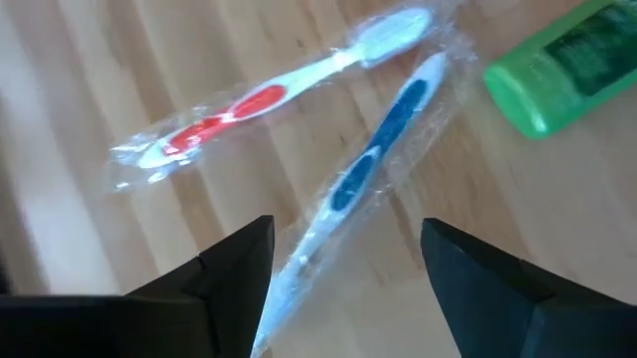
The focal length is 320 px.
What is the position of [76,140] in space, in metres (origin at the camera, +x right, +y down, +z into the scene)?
(-0.138, -0.023, 0.179)

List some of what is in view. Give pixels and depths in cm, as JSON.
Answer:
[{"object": "red toothbrush", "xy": [250, 103], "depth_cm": 15.5}, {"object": "green bottle", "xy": [562, 60], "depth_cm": 11.9}]

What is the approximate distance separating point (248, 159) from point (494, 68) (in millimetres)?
117

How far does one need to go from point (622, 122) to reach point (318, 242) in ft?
0.462

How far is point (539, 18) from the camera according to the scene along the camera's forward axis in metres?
0.140

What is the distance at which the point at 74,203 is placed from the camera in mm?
179

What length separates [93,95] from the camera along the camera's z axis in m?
0.178

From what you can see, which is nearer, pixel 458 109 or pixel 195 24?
pixel 458 109

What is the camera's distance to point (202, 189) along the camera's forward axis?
16.6 centimetres

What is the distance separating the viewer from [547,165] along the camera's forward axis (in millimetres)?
140

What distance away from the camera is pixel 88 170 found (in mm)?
178

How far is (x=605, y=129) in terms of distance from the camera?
136 millimetres

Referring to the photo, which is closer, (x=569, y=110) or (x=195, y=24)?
(x=569, y=110)

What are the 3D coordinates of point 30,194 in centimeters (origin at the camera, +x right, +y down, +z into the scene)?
(-16.8, 0.7, 18.4)

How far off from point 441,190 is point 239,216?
0.099 m

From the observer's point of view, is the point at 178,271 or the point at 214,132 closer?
the point at 178,271

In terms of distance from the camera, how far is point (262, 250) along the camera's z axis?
0.291 ft

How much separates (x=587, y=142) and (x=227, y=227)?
0.169 metres
